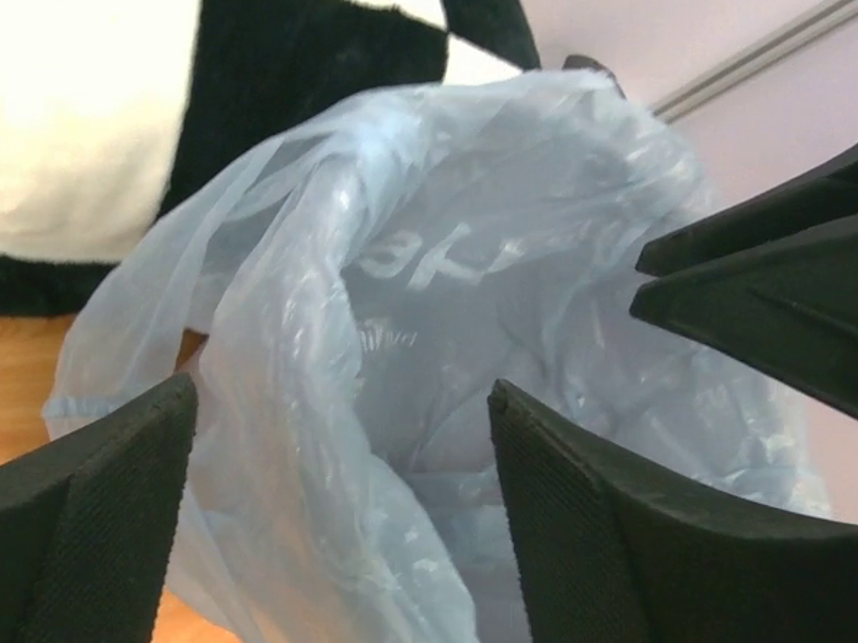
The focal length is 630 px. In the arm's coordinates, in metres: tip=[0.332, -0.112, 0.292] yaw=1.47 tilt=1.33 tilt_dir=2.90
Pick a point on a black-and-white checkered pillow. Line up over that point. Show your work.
Black-and-white checkered pillow: at (7, 99)
Where the gripper would land: (320, 395)
Error right in the image ≈ -0.092 m
Error up in the image ≈ 0.125 m
Image right, in the arm's axes = (cos(yaw), sin(yaw)) = (cos(1.47), sin(1.47)) = (0.101, 0.995)
Image up, in the arm's axes = (-sin(yaw), cos(yaw)) = (-0.995, 0.101)
Move = error right · image right + error up · image up = -0.092 · (0.101, 0.995) + 0.125 · (-0.995, 0.101) = (-0.134, -0.079) m
New position = tip + move = (0.332, -0.112) + (-0.134, -0.079) = (0.198, -0.191) m
Length of the move = √((-0.134)² + (-0.079)²) = 0.156 m
Already lined up (within 0.02 m)? 0.156 ≥ 0.02, so no
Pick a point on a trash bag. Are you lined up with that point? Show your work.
Trash bag: at (392, 264)
Where the gripper would land: (320, 395)
Error right in the image ≈ 0.101 m
Error up in the image ≈ 0.117 m
Image right, in the arm's axes = (cos(yaw), sin(yaw)) = (cos(1.47), sin(1.47)) = (0.101, 0.995)
Image up, in the arm's axes = (-sin(yaw), cos(yaw)) = (-0.995, 0.101)
Move = error right · image right + error up · image up = 0.101 · (0.101, 0.995) + 0.117 · (-0.995, 0.101) = (-0.106, 0.112) m
New position = tip + move = (0.332, -0.112) + (-0.106, 0.112) = (0.226, 0.000) m
Length of the move = √((-0.106)² + 0.112²) = 0.154 m
Lined up (within 0.02 m)? 0.154 ≥ 0.02, so no
